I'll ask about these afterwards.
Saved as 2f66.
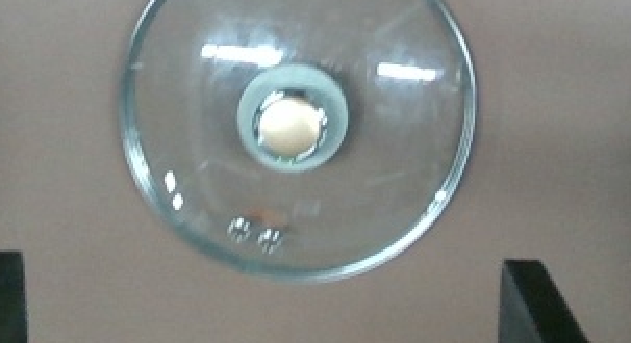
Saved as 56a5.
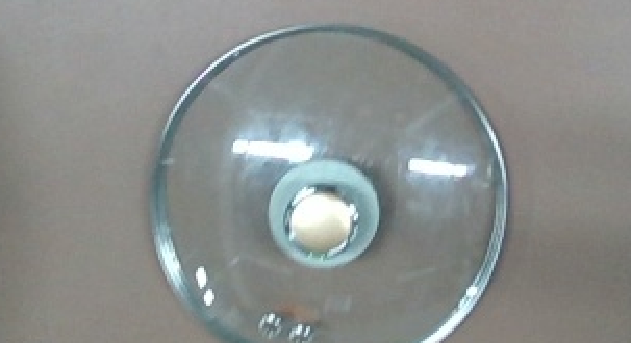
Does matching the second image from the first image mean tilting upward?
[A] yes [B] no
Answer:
A
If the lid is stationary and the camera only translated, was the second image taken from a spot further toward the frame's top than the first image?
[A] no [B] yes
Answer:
B
